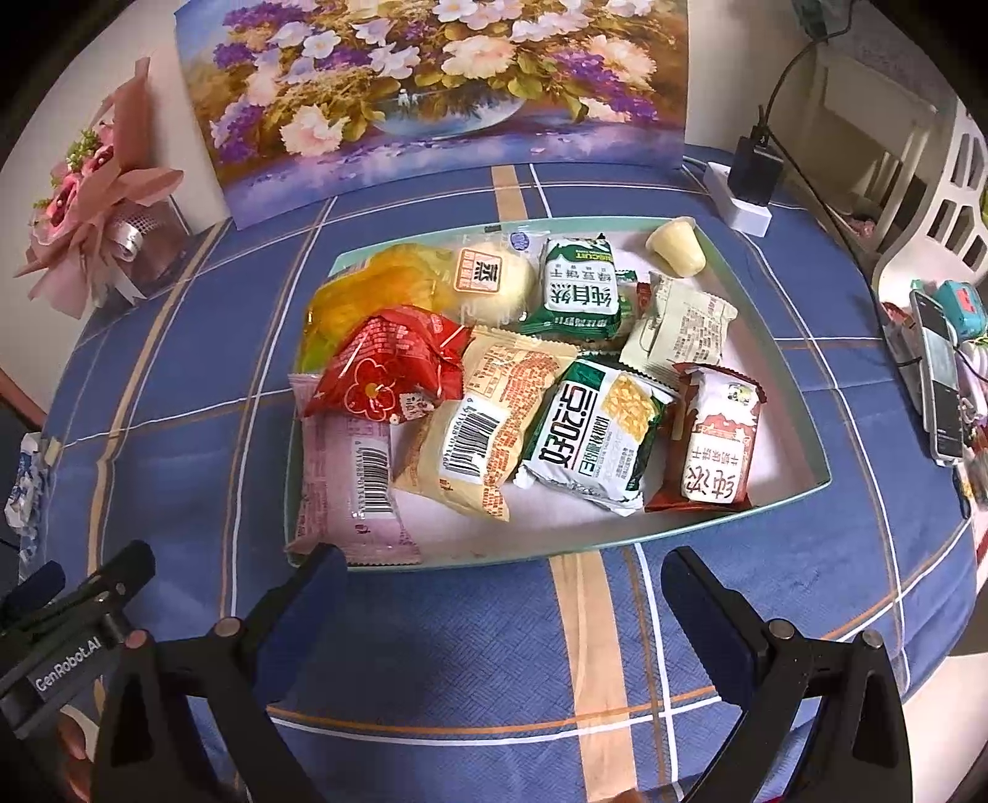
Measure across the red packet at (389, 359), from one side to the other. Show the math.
Physical size ≈ 5.4 cm
Opposite edges: (383, 422), (395, 306)
Size in pixels = √((395 − 383)² + (422 − 306)²) = 117 px
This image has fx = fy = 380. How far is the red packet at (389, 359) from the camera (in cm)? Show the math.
Depth = focal length × physical size / size in pixels = 380 × 5.4 / 117 = 17.5 cm
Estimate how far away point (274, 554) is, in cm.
18.7
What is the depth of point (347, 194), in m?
0.364
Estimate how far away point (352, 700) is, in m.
0.150
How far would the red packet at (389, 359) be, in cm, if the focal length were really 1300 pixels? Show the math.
Depth = focal length × physical size / size in pixels = 1300 × 5.4 / 117 = 60.0 cm
